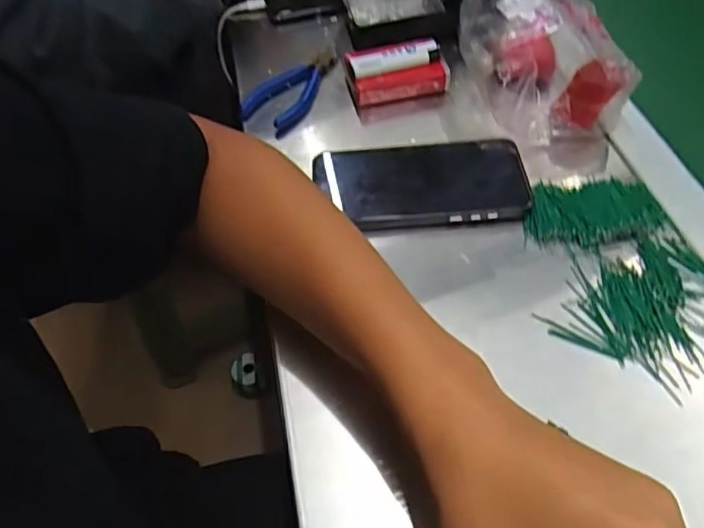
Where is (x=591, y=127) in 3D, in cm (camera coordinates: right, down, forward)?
(19.9, -11.4, 46.4)

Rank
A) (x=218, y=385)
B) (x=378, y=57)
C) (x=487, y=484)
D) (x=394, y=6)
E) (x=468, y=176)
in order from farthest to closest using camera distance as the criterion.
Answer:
1. (x=218, y=385)
2. (x=394, y=6)
3. (x=378, y=57)
4. (x=468, y=176)
5. (x=487, y=484)

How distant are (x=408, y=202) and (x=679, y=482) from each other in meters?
0.243

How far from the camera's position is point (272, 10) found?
62.2 centimetres

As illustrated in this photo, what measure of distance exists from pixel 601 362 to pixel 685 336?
0.060 m

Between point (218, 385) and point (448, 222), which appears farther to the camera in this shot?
point (218, 385)

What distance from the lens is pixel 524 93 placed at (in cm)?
44.1

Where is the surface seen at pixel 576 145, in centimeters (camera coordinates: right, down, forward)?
(19.3, -10.2, 48.0)

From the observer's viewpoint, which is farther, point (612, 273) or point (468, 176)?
point (468, 176)

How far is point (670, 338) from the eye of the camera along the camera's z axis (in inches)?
13.95

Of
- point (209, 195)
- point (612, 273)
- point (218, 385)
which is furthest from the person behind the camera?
point (218, 385)

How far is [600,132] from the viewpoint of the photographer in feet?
1.532

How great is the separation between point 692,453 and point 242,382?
0.902m

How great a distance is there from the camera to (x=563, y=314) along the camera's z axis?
0.371 meters

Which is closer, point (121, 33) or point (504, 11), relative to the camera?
point (504, 11)

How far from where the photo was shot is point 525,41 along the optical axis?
44.3 centimetres

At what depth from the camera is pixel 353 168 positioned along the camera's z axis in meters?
0.444

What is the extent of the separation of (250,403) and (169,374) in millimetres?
178

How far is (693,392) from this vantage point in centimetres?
33.3

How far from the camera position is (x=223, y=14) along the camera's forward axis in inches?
23.67

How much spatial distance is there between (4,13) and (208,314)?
27.06 inches

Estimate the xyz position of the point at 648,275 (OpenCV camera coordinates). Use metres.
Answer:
(0.201, 0.008, 0.379)

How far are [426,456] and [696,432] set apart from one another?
175 mm
